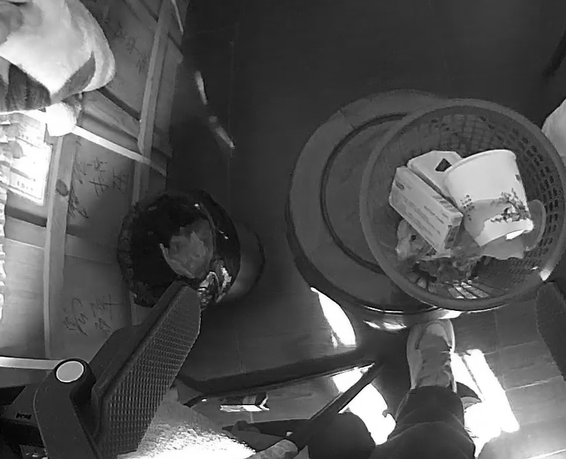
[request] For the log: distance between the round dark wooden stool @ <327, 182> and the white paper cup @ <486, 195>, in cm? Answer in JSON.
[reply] {"answer_cm": 26.8}
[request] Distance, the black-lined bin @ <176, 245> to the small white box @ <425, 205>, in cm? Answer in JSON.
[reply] {"answer_cm": 67.3}
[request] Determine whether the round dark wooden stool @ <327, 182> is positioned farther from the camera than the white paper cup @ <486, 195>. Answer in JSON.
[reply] {"answer": true}
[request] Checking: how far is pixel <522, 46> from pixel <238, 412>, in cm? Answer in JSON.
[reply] {"answer_cm": 123.0}
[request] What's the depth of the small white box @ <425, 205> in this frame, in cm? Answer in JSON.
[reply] {"answer_cm": 40.0}
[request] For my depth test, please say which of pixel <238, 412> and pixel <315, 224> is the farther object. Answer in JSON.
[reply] {"answer": "pixel <238, 412>"}
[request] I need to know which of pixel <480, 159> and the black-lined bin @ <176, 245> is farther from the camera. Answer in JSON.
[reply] {"answer": "black-lined bin @ <176, 245>"}
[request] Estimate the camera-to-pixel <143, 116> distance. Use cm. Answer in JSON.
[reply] {"answer_cm": 98.4}
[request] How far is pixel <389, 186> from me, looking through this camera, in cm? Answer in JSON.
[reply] {"answer_cm": 44.5}
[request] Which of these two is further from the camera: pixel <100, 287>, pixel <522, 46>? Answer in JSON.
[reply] {"answer": "pixel <522, 46>"}
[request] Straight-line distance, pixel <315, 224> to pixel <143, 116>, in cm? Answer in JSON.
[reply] {"answer_cm": 62.7}
